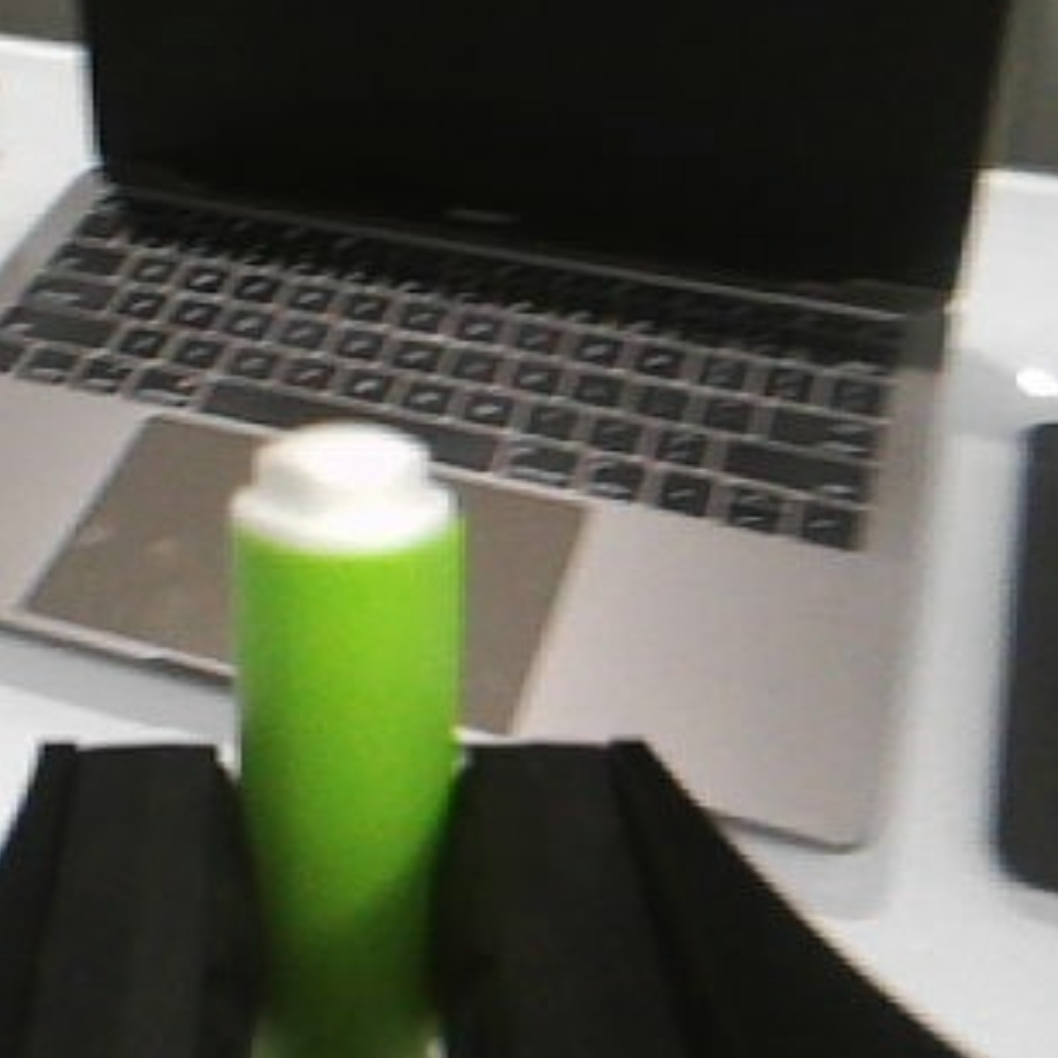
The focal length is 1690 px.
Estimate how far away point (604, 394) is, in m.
0.502
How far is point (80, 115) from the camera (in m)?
0.665
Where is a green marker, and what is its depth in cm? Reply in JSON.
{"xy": [346, 535], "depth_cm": 10.1}
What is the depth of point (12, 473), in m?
0.492
